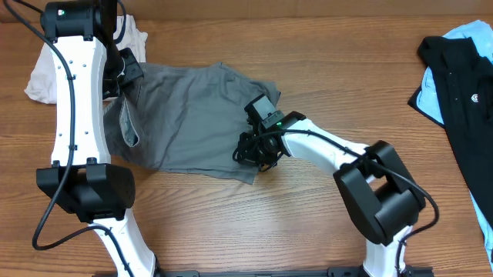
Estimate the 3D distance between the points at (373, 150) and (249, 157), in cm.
35.8
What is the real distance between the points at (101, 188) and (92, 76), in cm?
15.3
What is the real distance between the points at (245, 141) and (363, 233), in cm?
37.2
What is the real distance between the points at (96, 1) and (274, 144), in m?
0.381
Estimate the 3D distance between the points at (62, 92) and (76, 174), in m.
0.128
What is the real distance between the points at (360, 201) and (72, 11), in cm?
47.3
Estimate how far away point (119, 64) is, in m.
0.616
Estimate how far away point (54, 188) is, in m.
0.454
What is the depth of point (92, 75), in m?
0.482
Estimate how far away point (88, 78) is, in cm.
47.5
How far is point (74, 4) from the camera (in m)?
0.490
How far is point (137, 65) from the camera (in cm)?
66.9
